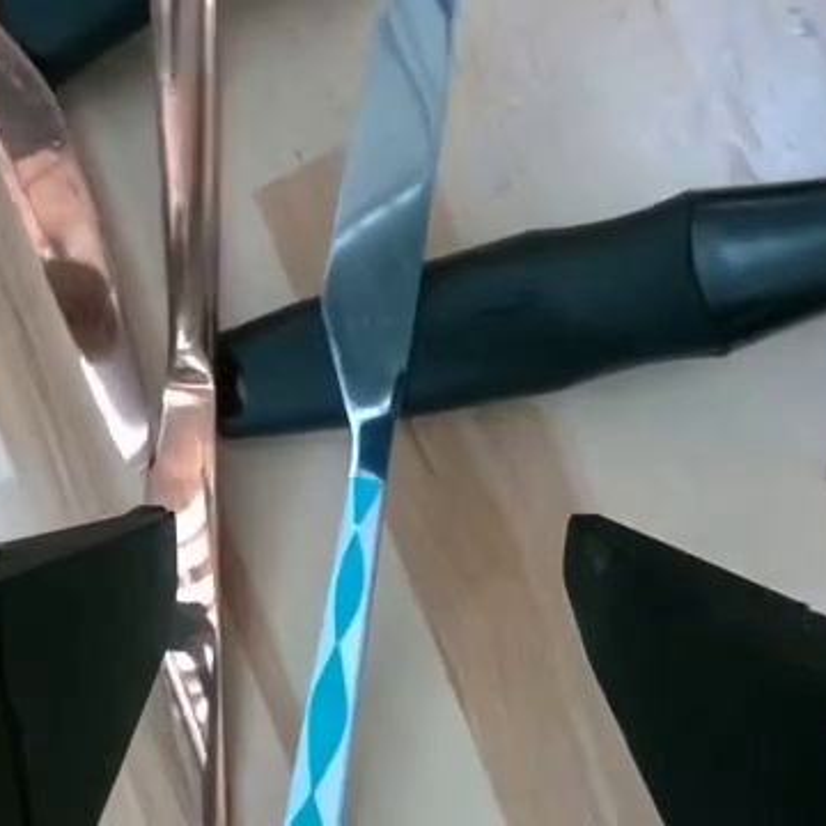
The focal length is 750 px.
<question>With depth held fixed, what translation aligns the gripper with the black handle located at <650, 271>? Use a full sentence.</question>
<answer>You point straight at the black handle located at <650, 271> after moving 4.7 cm to the right and 3.4 cm up.</answer>
<question>From the fingertips, how far forward (along the gripper axis) is the black handle located at <650, 271>? Use a full sentence.</question>
<answer>In the pointing direction, the distance still to close between the jaws and the black handle located at <650, 271> is 3.1 cm.</answer>
